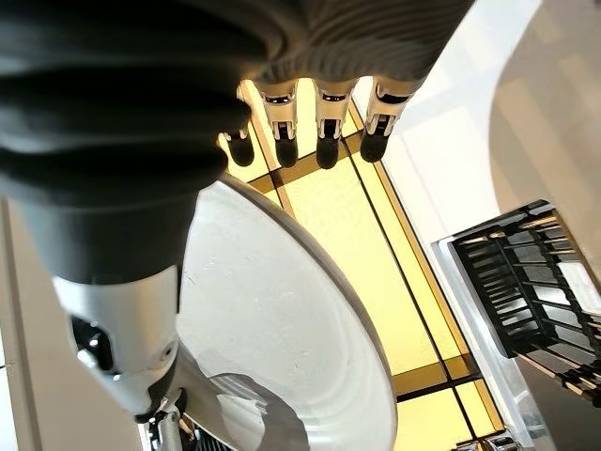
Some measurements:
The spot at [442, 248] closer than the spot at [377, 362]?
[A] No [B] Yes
A
